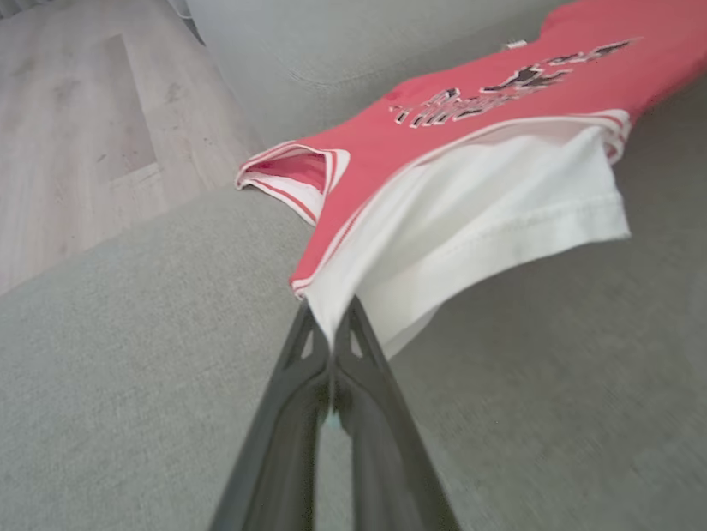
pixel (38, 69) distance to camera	67.2 inches
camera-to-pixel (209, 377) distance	8.7 inches
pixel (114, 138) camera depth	46.7 inches
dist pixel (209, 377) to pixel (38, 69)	85.5 inches
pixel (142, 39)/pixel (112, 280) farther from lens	pixel (142, 39)
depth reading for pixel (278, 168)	13.8 inches
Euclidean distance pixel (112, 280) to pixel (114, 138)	43.5 inches
